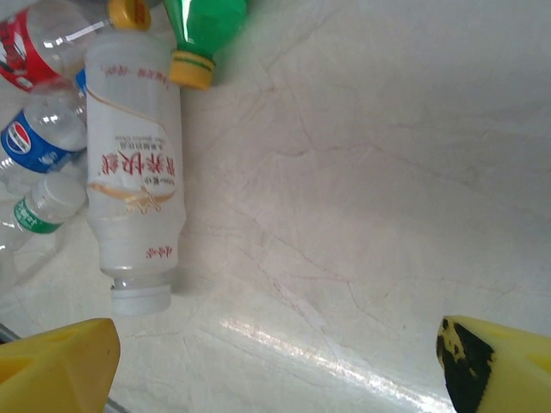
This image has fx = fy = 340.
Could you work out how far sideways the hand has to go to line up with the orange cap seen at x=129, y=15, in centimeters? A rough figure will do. 11 cm left
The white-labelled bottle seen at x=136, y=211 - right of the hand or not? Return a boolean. false
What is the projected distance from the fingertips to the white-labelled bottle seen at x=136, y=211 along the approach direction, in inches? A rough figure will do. 5 in
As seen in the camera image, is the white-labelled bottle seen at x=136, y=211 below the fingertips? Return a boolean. false
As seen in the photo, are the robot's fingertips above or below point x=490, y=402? above
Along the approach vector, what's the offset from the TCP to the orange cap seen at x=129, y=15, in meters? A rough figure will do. 0.23 m
